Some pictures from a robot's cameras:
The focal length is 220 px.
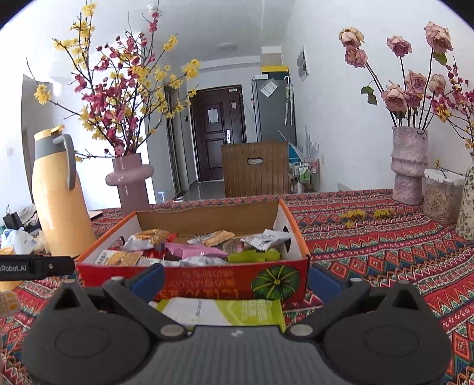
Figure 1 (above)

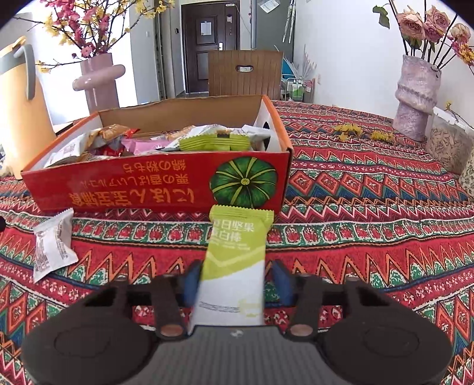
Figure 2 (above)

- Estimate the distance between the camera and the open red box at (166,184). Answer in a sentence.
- The distance between the lens and the open red box at (166,184) is 0.19 meters.
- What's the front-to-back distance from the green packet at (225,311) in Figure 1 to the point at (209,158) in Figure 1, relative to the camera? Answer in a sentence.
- The depth offset of the point at (209,158) in Figure 1 relative to the green packet at (225,311) in Figure 1 is 4.58 meters.
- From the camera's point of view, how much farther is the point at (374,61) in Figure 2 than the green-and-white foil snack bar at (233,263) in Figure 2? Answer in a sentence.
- The depth gap between the green-and-white foil snack bar at (233,263) in Figure 2 and the farther point at (374,61) in Figure 2 is 0.58 meters.
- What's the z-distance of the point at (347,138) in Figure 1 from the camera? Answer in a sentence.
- The point at (347,138) in Figure 1 is at a depth of 1.26 meters.
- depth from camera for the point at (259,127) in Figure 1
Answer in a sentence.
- Looking through the camera, the point at (259,127) in Figure 1 is about 2.94 meters away.
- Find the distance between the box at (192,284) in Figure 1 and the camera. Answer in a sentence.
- The distance between the lens and the box at (192,284) in Figure 1 is 0.25 meters.
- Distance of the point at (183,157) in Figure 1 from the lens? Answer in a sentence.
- The distance from the camera to the point at (183,157) in Figure 1 is 3.82 meters.
